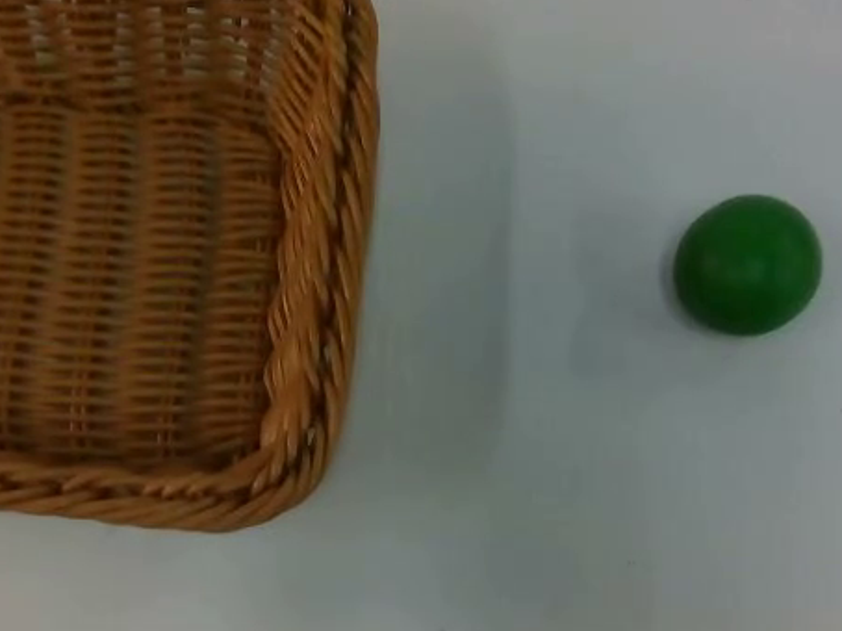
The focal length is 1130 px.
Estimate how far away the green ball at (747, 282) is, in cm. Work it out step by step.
Actual size ≈ 4.3 cm
Edge pixels: (747, 195), (747, 336)
Apparent size = 336 − 195 = 141 px
Depth = focal length × actual size / apparent size = 1130 × 4.3 / 141 = 34.5 cm
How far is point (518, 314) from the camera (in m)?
0.38
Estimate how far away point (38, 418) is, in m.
0.36
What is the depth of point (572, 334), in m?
0.38
